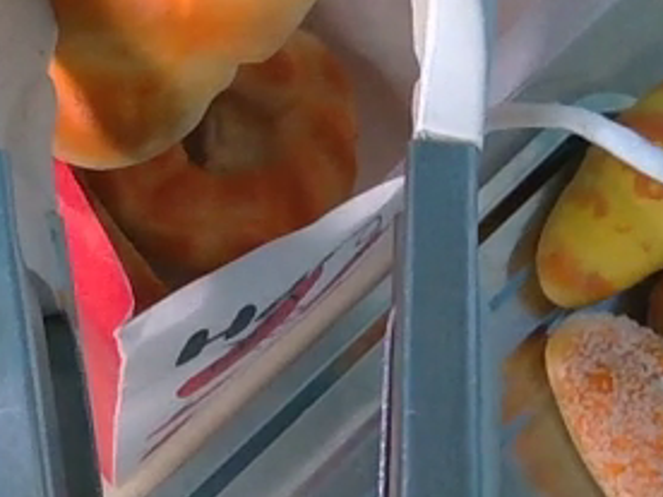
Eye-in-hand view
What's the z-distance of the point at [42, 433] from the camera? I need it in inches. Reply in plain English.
Measured from the camera, the point at [42, 433] is 3.3 in away.
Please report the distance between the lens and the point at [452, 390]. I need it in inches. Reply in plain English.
From where the picture was taken, the point at [452, 390] is about 3.4 in away.
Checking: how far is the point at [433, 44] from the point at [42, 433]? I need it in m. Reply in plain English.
Between the point at [433, 44] and the point at [42, 433], the distance is 0.054 m.
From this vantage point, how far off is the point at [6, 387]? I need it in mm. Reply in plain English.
The point at [6, 387] sits 84 mm from the camera.
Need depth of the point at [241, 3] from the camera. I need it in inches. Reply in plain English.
Measured from the camera, the point at [241, 3] is 4.9 in away.
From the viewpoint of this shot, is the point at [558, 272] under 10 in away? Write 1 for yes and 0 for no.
0
